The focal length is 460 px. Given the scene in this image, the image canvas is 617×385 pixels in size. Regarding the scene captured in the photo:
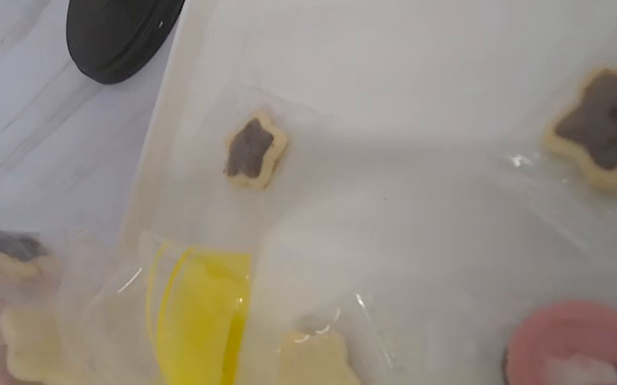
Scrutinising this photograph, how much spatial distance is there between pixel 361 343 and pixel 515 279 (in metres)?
0.04

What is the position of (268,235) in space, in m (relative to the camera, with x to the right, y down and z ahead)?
(-0.017, 0.016, 0.176)

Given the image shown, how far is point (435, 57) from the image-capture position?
161mm

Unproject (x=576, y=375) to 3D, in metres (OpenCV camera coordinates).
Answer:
(0.059, 0.040, 0.116)

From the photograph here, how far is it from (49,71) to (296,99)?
0.24m

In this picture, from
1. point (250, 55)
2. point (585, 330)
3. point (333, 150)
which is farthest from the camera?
point (250, 55)

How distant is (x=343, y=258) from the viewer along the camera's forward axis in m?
0.16

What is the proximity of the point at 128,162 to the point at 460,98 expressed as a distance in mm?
171

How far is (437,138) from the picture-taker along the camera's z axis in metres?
0.15

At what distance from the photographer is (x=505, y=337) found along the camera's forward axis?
0.13 metres

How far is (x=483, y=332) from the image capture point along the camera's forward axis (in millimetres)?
129

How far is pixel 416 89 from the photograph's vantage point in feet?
0.53

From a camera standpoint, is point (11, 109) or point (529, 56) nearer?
point (529, 56)

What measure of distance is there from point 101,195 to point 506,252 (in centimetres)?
20.9

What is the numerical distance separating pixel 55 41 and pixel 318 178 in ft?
0.90

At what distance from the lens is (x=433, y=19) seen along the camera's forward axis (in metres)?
0.17

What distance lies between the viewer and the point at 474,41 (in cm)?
15.6

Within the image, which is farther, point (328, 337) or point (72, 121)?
point (72, 121)

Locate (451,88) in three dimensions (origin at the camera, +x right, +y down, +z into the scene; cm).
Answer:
(4.1, -2.8, 15.5)

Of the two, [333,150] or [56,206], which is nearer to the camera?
[333,150]

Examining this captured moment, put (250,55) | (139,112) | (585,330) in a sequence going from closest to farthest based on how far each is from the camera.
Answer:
(585,330)
(250,55)
(139,112)

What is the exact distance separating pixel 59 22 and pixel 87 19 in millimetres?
78

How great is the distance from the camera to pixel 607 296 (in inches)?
4.79
